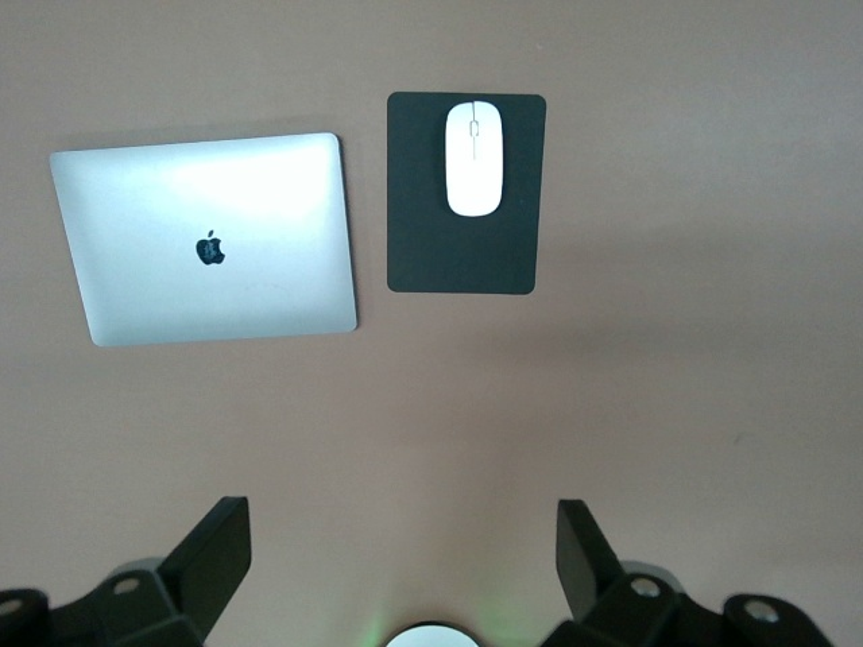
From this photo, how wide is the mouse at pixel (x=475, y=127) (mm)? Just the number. 58
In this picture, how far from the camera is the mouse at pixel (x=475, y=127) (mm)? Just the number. 523
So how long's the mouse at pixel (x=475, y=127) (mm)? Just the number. 113
